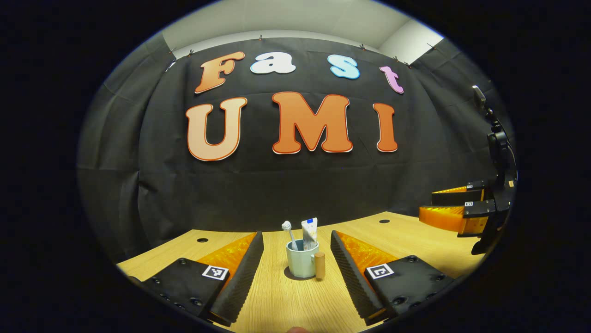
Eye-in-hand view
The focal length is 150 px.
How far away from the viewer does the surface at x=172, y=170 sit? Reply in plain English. Its depth is about 18.4 inches.
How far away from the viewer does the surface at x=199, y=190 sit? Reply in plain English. Depth: 19.5 inches.
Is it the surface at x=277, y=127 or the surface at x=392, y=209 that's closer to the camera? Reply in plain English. The surface at x=277, y=127, I think.
